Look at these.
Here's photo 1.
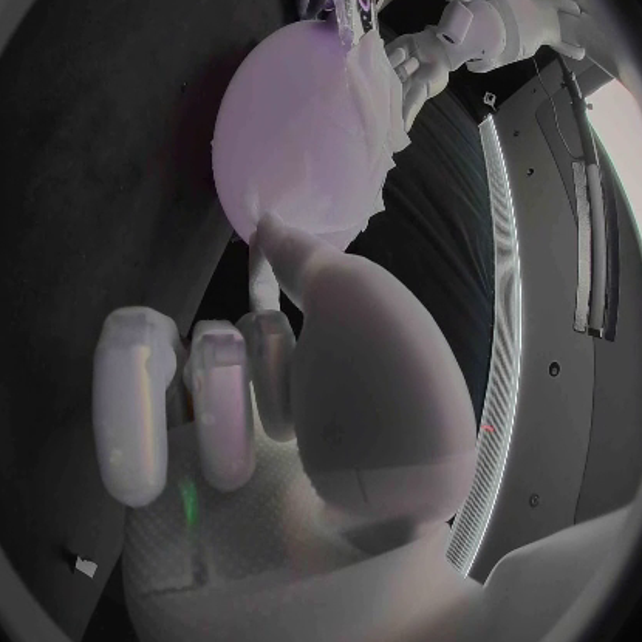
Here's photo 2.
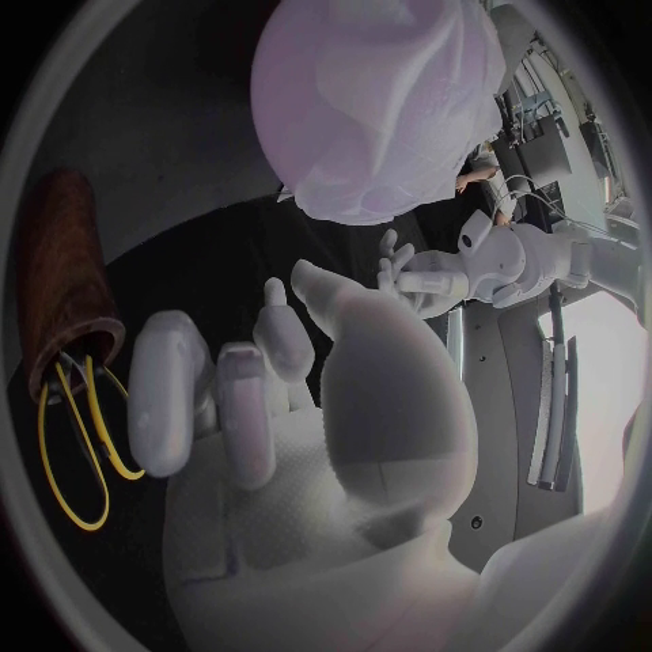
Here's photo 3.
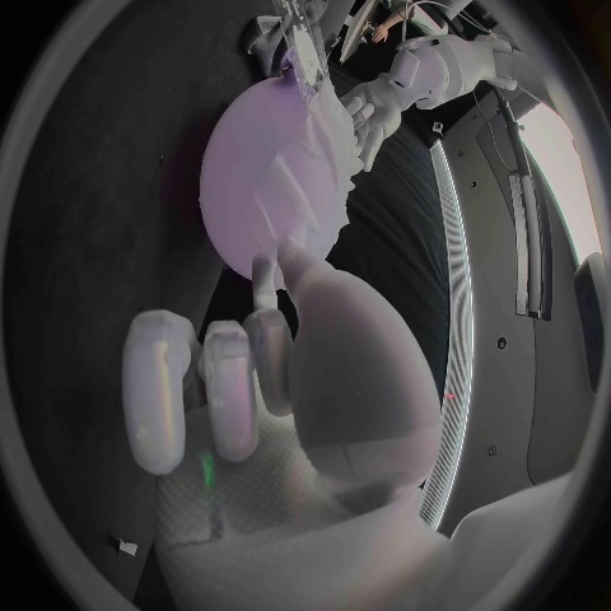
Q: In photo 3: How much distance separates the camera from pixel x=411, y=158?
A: 1.14 meters
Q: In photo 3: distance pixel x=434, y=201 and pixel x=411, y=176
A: 0.33 meters
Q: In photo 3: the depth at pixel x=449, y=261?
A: 1.12 meters
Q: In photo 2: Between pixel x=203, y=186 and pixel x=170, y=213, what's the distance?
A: 0.05 meters
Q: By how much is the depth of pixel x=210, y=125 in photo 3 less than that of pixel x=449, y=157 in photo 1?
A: 0.93 meters
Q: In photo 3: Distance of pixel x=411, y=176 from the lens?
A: 1.08 meters
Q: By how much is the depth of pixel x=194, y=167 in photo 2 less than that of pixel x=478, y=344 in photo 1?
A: 0.93 meters
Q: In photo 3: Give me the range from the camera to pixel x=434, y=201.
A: 1.17 meters
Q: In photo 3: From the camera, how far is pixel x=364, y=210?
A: 0.87 meters
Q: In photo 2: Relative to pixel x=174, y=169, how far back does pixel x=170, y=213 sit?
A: 0.04 meters
